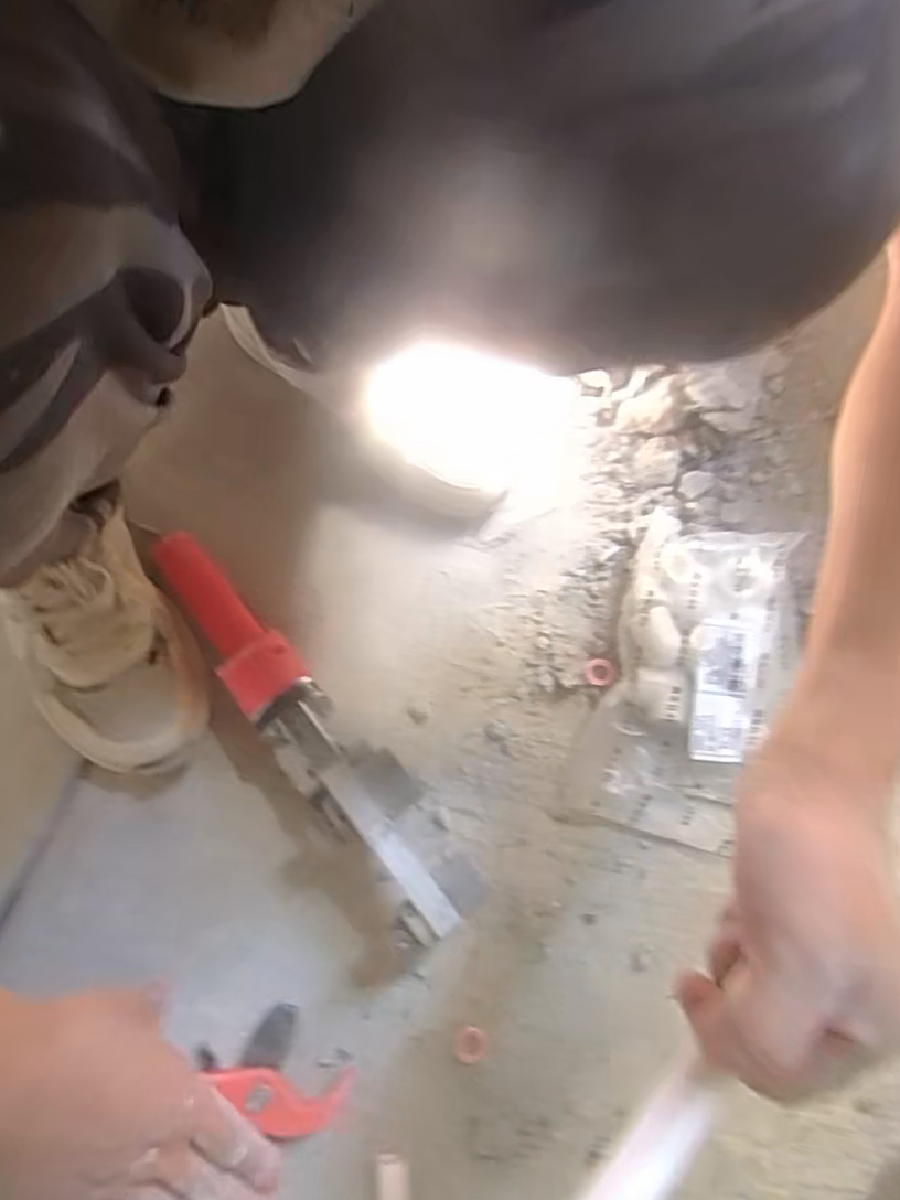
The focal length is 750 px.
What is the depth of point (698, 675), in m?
0.53
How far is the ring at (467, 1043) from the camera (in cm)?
50.4
